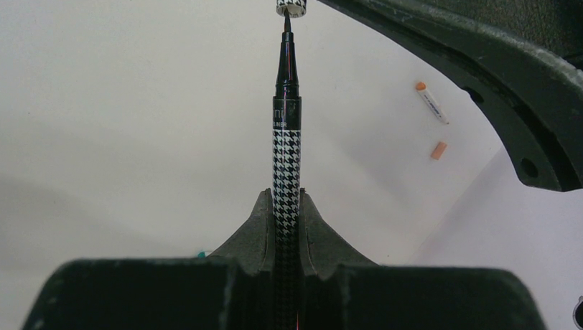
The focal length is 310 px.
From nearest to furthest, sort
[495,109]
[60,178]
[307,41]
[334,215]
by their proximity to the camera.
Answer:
[495,109], [60,178], [307,41], [334,215]

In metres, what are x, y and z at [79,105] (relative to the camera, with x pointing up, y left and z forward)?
(0.051, 0.180, 0.259)

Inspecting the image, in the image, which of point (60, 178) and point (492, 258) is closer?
point (60, 178)

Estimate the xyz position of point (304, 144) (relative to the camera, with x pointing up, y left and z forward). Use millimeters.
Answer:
(26, -16, 388)

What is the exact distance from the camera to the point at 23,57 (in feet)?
0.75

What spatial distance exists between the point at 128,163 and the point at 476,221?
0.62m

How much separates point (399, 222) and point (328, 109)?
294 mm

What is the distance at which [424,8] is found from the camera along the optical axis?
0.08 meters

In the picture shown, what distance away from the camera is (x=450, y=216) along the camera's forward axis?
2.104 ft

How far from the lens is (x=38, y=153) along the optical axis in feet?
0.85

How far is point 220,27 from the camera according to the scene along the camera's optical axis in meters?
0.28

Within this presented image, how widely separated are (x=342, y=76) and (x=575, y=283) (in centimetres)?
49.9

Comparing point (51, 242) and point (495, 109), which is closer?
point (495, 109)

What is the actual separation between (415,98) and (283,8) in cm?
39.7

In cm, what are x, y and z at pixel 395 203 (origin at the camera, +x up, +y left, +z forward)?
(-6.6, -18.0, 53.3)

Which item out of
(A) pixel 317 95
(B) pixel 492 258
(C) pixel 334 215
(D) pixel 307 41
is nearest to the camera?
(D) pixel 307 41

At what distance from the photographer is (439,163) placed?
0.54m

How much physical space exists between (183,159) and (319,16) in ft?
0.68

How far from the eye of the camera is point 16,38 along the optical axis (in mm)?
224

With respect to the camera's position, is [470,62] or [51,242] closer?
[470,62]

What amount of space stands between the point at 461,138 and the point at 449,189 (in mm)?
110

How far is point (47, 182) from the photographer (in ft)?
0.89

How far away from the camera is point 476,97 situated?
107 mm
